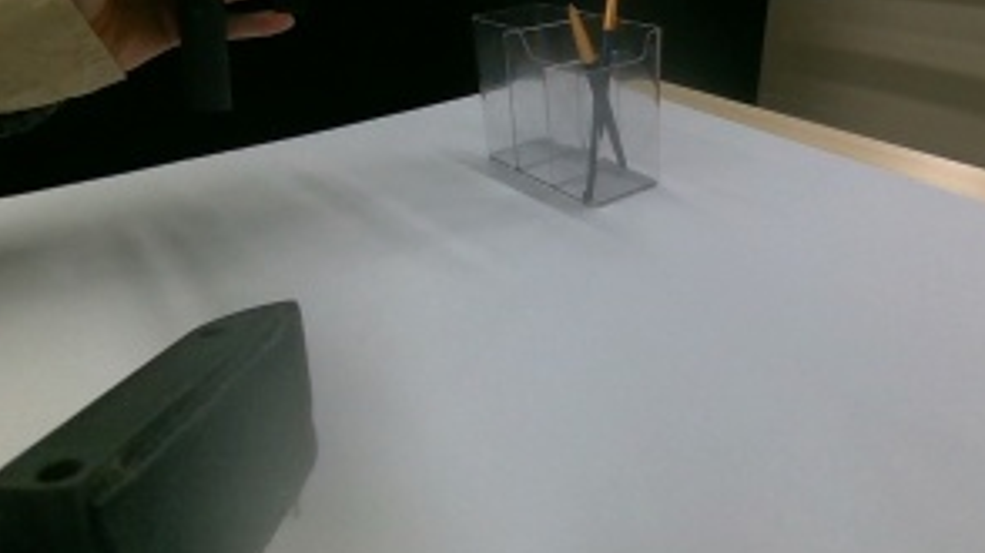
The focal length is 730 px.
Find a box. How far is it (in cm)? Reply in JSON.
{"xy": [571, 112], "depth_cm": 43.3}
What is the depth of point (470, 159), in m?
0.534
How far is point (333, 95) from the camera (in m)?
0.912
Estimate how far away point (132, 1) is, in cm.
37.9
